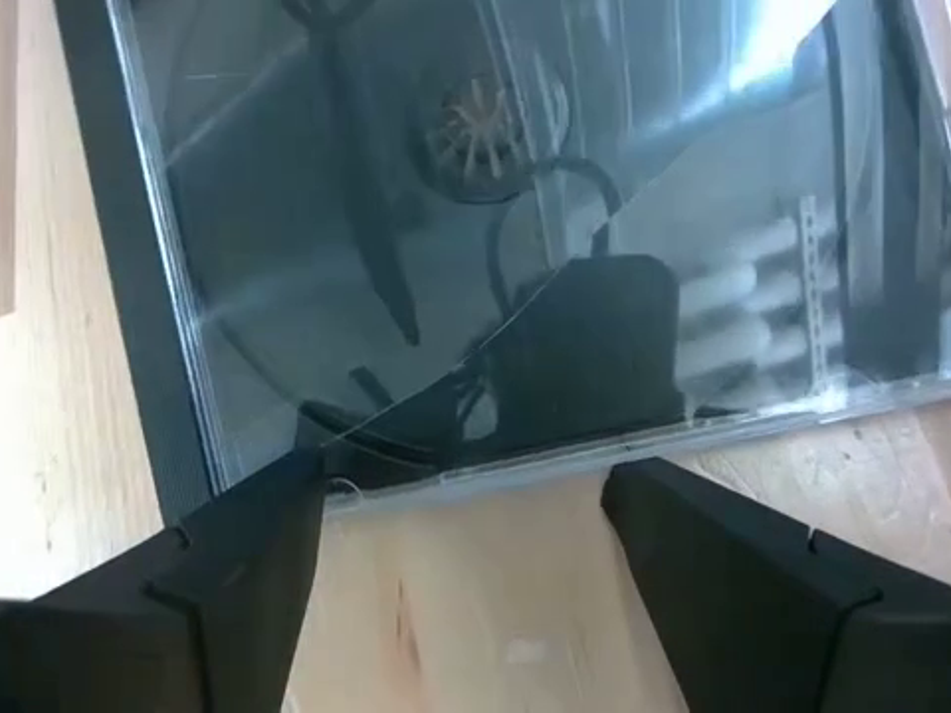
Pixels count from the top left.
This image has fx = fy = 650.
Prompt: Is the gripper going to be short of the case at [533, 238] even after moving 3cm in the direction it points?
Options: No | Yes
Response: No

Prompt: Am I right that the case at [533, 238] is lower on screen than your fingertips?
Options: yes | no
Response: no

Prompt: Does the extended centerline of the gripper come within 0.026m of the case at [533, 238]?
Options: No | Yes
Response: No

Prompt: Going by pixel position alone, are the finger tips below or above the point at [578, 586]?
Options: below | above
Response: above

